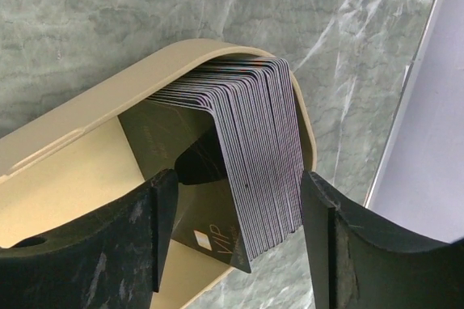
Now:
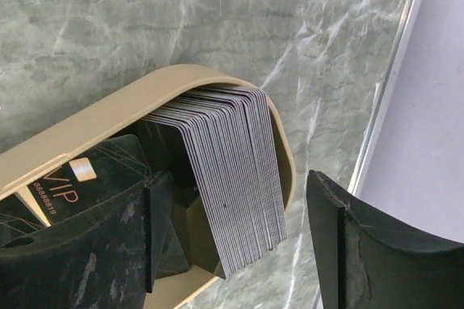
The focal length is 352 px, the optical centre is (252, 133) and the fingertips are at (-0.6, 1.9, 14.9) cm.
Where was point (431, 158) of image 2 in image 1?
[450, 145]
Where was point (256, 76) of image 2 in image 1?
[301, 48]
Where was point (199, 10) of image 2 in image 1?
out of view
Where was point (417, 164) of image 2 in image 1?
[440, 150]
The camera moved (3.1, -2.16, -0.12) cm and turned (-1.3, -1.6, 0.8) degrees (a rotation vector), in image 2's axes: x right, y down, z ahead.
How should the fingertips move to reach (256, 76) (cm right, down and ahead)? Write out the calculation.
Same point in image 1: (301, 48)
Lens distortion: small
Corrected for the turn = (301, 48) rotated by (1.3, 1.6, -0.8) degrees = (310, 38)
Disparity in x = 310 − 256 = 54 px
Pixels from centre = 310 − 252 = 58 px
Depth = (focal length × move right − pixels from centre × move ahead) ÷ disparity = (352 × 3.1 − 58 × (-0.12)) ÷ 54 = (1091.2 − (-6.96)) ÷ 54 = 1098.16 ÷ 54 = 20.3 cm
Right of the camera = (x − centre x) × depth ÷ focal length = (256 − 252) × 20.3 ÷ 352 = 0.2 cm
Down from the camera = (y − centre y) × depth ÷ focal length = (76 − 133) × 20.3 ÷ 352 = -3.3 cm
Offset = (right, down, depth) − fingertips = (0.2, -3.3, 20.3) − (-0.6, 1.9, 14.9) = (0.8, -5.2, 5.4) cm
Between the fingers? no
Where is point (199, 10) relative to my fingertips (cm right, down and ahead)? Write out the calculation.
Same point in image 1: out of view, so can't triangulate
Depth by eye ≈ 17.3 cm
Right of the camera = (x − centre x) × depth ÷ focal length = (199 − 252) × 17.3 ÷ 352 = -2.6 cm
Down from the camera = (y − centre y) × depth ÷ focal length = (10 − 133) × 17.3 ÷ 352 = -6.0 cm
Offset = (right, down, depth) − fingertips = (-2.6, -6.0, 17.3) − (-0.6, 1.9, 14.9) = (-2.0, -7.9, 2.4) cm
Between the fingers? no
